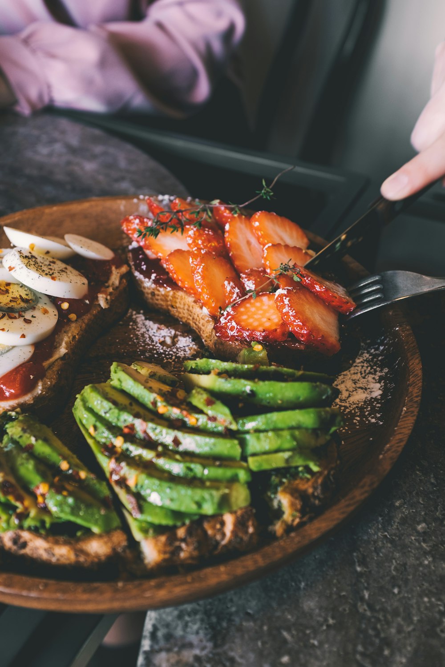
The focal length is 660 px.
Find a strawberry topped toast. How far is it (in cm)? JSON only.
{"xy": [233, 277], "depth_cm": 41.5}
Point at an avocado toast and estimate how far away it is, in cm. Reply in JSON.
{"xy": [212, 452], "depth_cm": 30.7}
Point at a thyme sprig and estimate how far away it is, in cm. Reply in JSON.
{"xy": [204, 212], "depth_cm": 45.1}
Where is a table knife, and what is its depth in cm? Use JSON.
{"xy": [361, 226], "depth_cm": 39.9}
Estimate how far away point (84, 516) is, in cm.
29.6
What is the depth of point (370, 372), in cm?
39.4
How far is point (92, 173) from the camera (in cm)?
57.1
